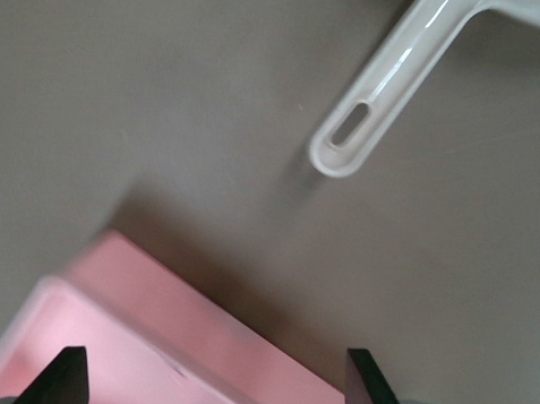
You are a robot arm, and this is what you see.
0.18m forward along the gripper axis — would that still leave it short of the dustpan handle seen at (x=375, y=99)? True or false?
false
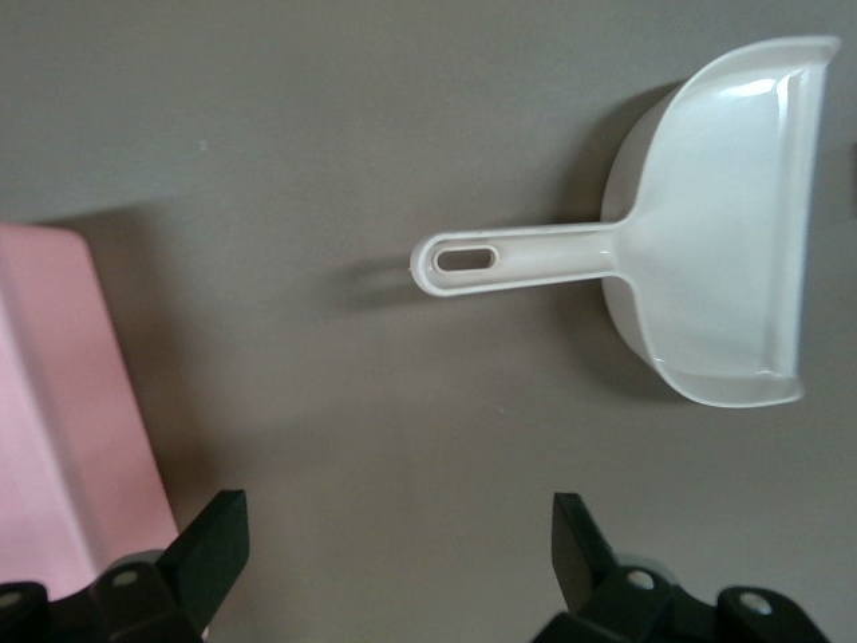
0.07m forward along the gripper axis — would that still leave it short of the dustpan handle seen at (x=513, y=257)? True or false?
true
